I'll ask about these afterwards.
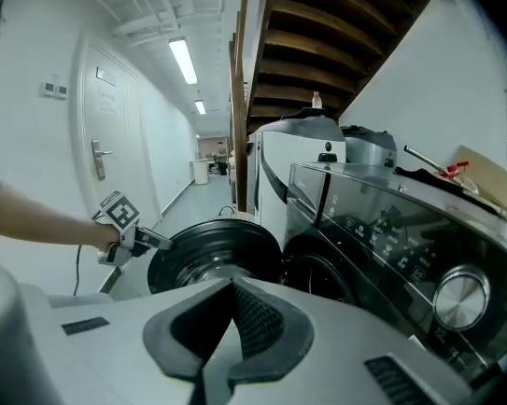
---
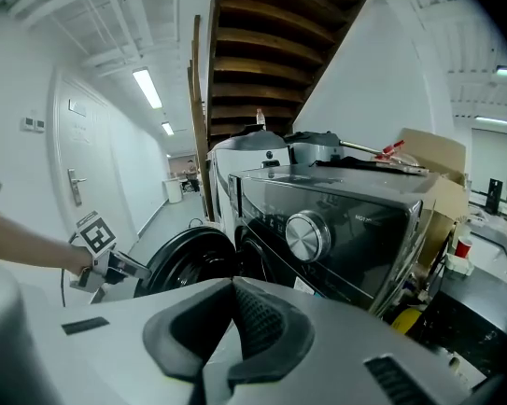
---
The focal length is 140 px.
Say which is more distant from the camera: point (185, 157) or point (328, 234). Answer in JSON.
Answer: {"value": "point (185, 157)"}
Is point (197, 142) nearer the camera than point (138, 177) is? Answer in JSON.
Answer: {"value": true}
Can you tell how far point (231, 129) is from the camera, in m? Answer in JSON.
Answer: {"value_m": 1.758}
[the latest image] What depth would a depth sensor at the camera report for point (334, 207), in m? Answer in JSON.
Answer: {"value_m": 0.146}
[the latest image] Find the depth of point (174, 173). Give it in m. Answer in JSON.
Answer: {"value_m": 4.024}
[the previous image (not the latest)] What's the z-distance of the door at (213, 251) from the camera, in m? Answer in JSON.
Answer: {"value_m": 0.358}
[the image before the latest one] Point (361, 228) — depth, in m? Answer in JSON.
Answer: {"value_m": 0.205}
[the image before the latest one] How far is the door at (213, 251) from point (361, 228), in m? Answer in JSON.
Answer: {"value_m": 0.337}
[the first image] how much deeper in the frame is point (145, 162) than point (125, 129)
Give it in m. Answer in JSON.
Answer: {"value_m": 0.445}
